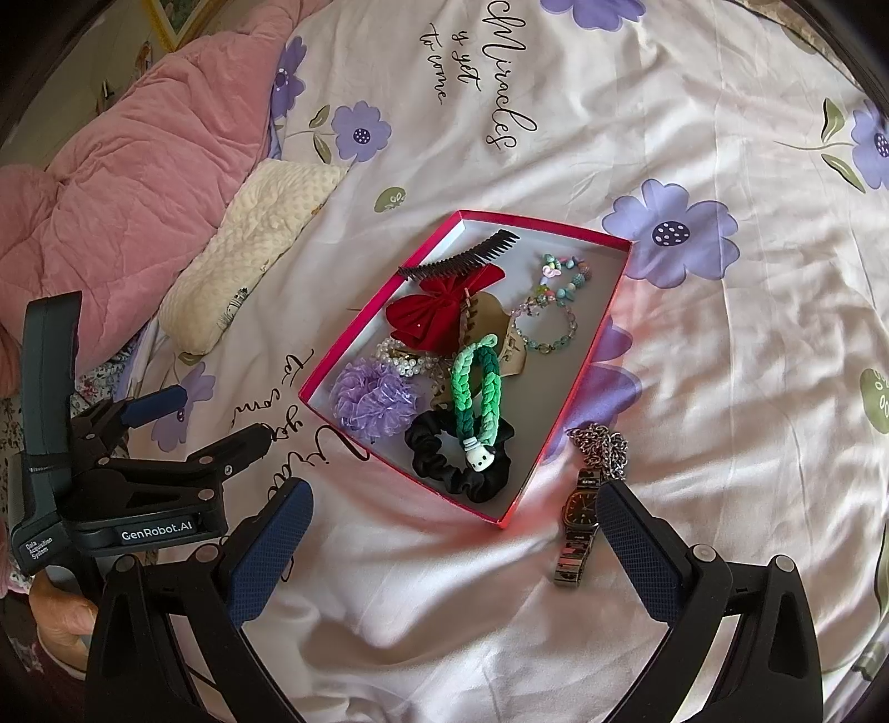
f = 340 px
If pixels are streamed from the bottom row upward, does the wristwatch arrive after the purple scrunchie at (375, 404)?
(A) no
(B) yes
(A)

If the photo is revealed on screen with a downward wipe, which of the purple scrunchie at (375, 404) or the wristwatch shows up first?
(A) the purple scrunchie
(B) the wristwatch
(A)

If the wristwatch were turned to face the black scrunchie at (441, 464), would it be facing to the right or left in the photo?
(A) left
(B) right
(A)

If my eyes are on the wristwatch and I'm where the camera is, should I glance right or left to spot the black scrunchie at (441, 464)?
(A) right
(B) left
(B)

